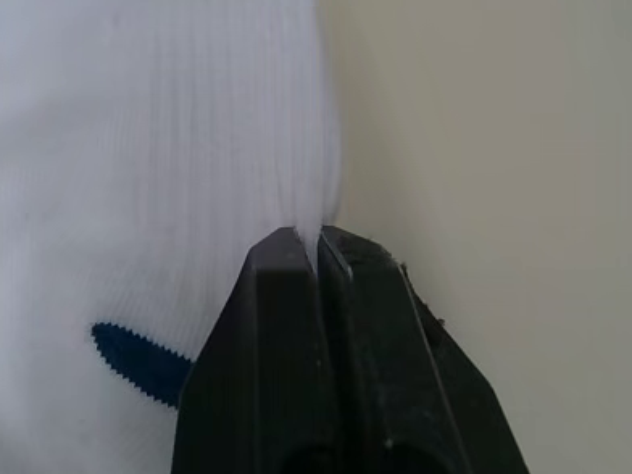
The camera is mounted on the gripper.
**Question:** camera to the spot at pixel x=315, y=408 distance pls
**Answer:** approximately 6.1 cm

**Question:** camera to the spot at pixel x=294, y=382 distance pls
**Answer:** approximately 6.3 cm

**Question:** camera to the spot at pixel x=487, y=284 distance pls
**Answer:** approximately 9.9 cm

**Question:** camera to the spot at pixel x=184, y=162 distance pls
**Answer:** approximately 10.2 cm

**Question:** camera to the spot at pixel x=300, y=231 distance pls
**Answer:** approximately 9.9 cm

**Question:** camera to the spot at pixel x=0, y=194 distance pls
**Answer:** approximately 9.9 cm

